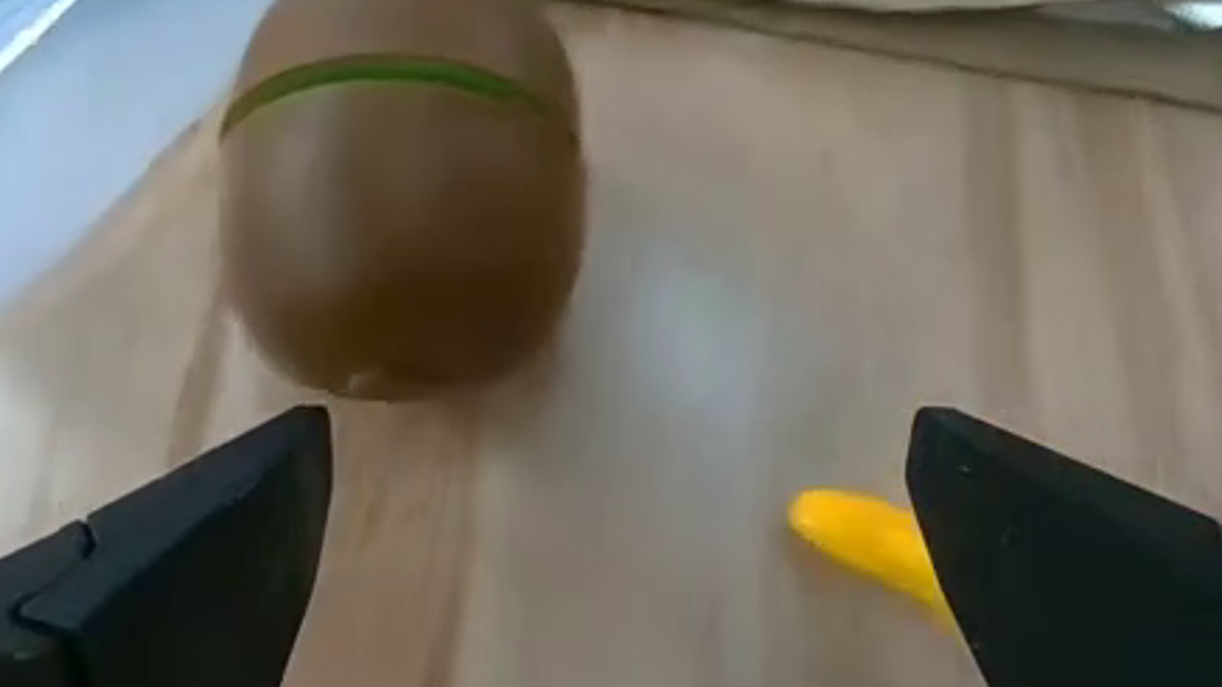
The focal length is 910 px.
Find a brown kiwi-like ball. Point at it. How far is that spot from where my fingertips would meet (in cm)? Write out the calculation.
Where the fingertips would meet: at (641, 455), depth ≈ 11.0 cm
Brown kiwi-like ball: at (399, 130), depth ≈ 10.2 cm
Ahead = object depth − fingertip depth = 10.2 − 11.0 = -0.8 cm
Right of the fingertips ≈ -2.8 cm
Down from the fingertips ≈ -3.8 cm
Straight-line distance = √(ahead² + right² + down²) = √((-0.8)² + (-2.8)² + (-3.8)²) = 4.8 cm
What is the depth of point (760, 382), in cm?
14.5
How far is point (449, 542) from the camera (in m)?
0.139
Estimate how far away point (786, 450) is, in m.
0.141
